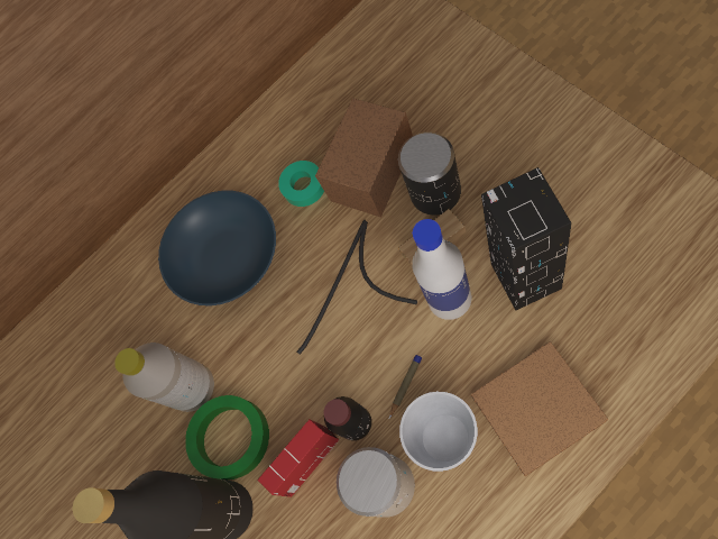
How distant is the bottle at (165, 376) from the box at (539, 408)? Reply in plain English.
approx 18 inches
Range to the point at (284, 80)? Reply in plain English.
It's roughly 44 inches from the lens.
Which of the point at (276, 350) and the box at (539, 408) is at the greater distance from the camera? Reply in plain English.
I'd go with the point at (276, 350).
how much farther is the point at (103, 130) compared to the point at (433, 290)
Reply in plain English.
The point at (103, 130) sits 11 inches further back.
Along the viewing direction, how far away is the bottle at (165, 376)? Reply in plain English.
I'd say 34 inches.
Estimate the camera's range to the point at (451, 302). Reply in plain English.
It's roughly 34 inches from the lens.
Report the depth value at the point at (408, 180). Reply in plain English.
Close to 35 inches.
depth from camera for the point at (576, 177)
Reply in plain English.
Roughly 38 inches.
